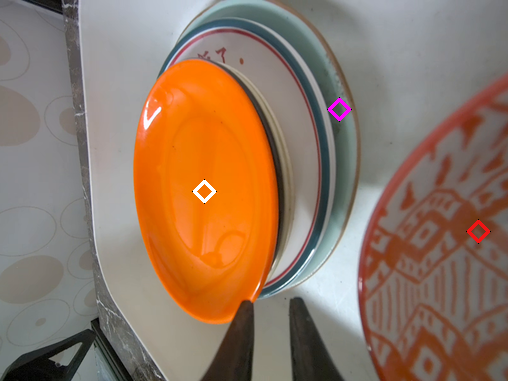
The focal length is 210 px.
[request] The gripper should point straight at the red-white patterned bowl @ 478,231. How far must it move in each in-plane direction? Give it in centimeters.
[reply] Right: 7.1 cm, then up: 4.3 cm
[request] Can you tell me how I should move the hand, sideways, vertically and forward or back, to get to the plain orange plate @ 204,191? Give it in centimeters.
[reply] Left: 4.6 cm, then up: 1.6 cm, then forward: 7.6 cm
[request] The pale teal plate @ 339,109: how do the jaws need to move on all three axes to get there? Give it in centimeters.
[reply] Right: 3.6 cm, then up: 7.2 cm, then forward: 5.3 cm
